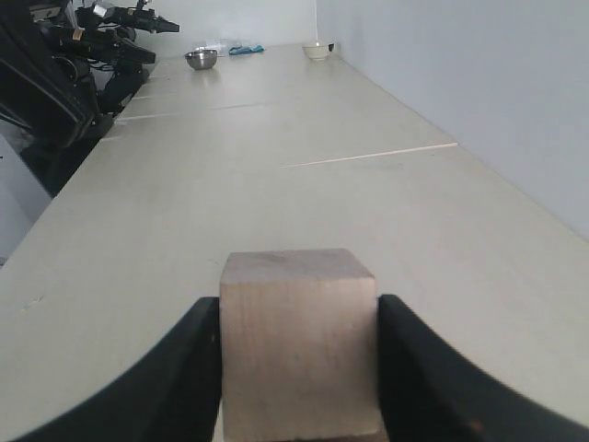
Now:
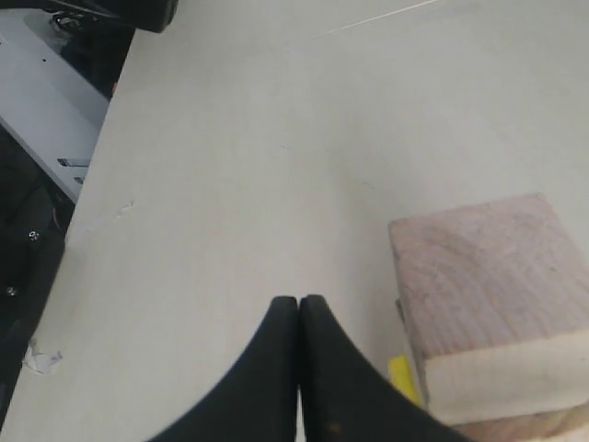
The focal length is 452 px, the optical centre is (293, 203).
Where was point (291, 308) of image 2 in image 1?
on the gripper
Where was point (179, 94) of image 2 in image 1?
[123, 201]
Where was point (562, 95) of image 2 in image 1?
[463, 244]
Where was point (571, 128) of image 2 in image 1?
[468, 273]
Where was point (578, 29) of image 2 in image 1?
[481, 193]
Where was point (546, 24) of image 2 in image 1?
[455, 186]
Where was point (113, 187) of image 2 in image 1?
[27, 280]
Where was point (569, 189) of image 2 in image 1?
[462, 327]
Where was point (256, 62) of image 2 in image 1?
[203, 182]
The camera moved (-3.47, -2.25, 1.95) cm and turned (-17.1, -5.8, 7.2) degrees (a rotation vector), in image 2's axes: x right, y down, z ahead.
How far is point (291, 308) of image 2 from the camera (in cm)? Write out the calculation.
Match in image 1: it moves with the camera, so can't triangulate
Depth by eye ~ 10.7 cm
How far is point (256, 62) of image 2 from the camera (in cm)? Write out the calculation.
Match in image 1: (203, 182)
Lens distortion: small
With the camera's turn undone = (203, 182) rotated by (17.1, 5.8, -7.2) degrees = (236, 52)
Disparity in x = 236 - 256 = -20 px
Pixels from centre = 236 - 293 = -57 px
Depth = (focal length * move right - pixels from centre * move ahead) / disparity = (452 * (-3.47) - (-57) * 1.95) / (-20) = (-1568.44 - (-111.15)) / (-20) = -1457.29 / (-20) = 72.9 cm
